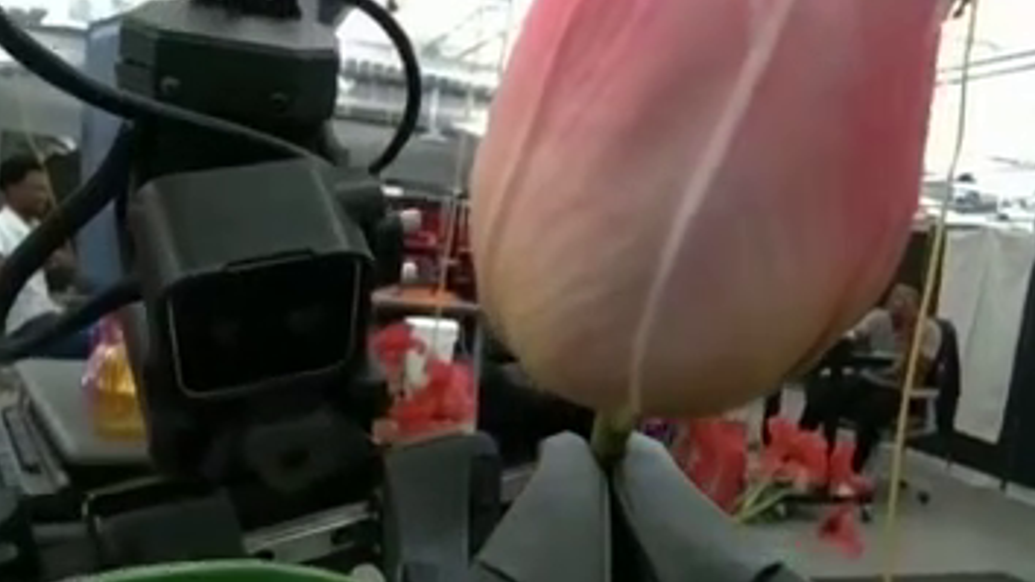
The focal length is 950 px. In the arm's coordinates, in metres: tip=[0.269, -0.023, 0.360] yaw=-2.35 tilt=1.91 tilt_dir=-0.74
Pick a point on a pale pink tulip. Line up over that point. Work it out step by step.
Pale pink tulip: at (694, 176)
Where the gripper would land: (602, 486)
Offset right in the image ≈ 0.005 m
Offset up in the image ≈ -0.011 m (as if seen from straight overhead; perspective puts the point's pixel above the landing spot)
Image right, in the arm's axes = (cos(yaw), sin(yaw)) = (cos(-2.35), sin(-2.35)) = (-0.703, -0.711)
Image up, in the arm's axes = (-sin(yaw), cos(yaw)) = (0.711, -0.703)
Move = offset right × image right + offset up × image up = 0.005 × (-0.703, -0.711) + (-0.011) × (0.711, -0.703) = (-0.011, 0.004) m
Target = tip + move = (0.269, -0.023) + (-0.011, 0.004) = (0.258, -0.019) m
Distance to move = √((-0.011)² + 0.004²) = 0.012 m
Lined up already (within 0.02 m)? 0.012 < 0.02, so yes
